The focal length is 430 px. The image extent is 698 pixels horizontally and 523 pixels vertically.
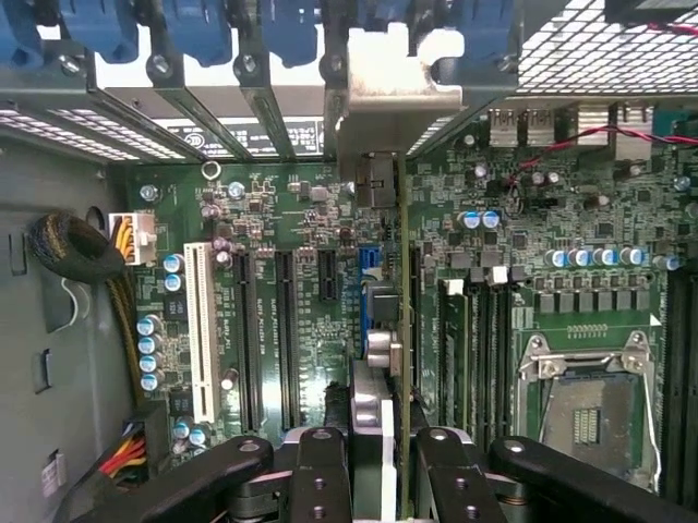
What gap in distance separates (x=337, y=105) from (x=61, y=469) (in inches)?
6.54

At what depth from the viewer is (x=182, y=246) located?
20.9 centimetres

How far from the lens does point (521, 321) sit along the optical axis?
0.22 metres

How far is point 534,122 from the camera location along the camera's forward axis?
19.8 centimetres

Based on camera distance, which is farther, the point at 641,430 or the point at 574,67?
the point at 641,430

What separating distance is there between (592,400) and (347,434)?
0.571 feet

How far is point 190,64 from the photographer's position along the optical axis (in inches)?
3.91

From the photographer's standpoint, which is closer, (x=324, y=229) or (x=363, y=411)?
(x=363, y=411)

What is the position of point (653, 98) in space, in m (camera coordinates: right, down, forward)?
(0.131, -0.072, 0.182)

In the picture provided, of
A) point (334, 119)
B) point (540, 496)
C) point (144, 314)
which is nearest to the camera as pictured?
point (540, 496)

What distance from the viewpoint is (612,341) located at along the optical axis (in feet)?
0.74

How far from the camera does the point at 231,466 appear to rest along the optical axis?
0.09m

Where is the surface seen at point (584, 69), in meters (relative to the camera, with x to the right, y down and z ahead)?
(0.082, -0.069, 0.148)

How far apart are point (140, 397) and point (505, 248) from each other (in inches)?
7.81

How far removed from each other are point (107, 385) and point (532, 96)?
225 mm

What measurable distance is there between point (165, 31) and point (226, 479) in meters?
0.10

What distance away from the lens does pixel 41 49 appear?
3.70 inches

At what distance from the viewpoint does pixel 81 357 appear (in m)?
0.18

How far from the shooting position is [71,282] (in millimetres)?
164

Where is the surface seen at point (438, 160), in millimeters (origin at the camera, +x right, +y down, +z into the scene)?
(45, -53, 213)

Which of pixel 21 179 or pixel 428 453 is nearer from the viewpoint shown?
pixel 428 453

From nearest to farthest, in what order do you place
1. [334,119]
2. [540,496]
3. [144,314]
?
1. [540,496]
2. [334,119]
3. [144,314]

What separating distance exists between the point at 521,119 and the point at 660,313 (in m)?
0.13
